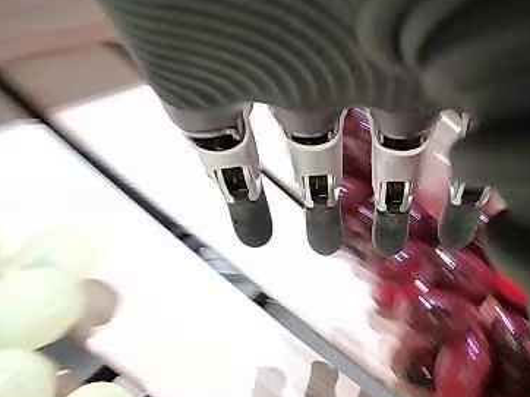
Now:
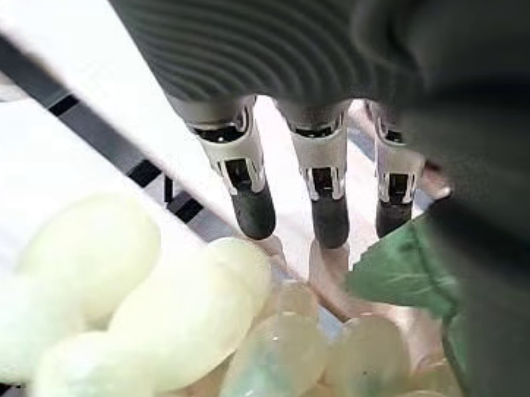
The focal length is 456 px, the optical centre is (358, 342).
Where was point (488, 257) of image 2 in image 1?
on the gripper
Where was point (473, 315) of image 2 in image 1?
on the gripper
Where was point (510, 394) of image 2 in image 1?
on the gripper
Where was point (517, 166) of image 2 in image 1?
on the gripper
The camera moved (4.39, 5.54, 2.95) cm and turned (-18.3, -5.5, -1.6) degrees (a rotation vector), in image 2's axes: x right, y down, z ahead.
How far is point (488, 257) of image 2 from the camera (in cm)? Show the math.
Same point in image 1: it moves with the camera, so can't triangulate
Estimated depth ≈ 5.6 cm
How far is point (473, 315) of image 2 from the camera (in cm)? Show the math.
Same point in image 1: it moves with the camera, so can't triangulate
Estimated depth ≈ 6.5 cm
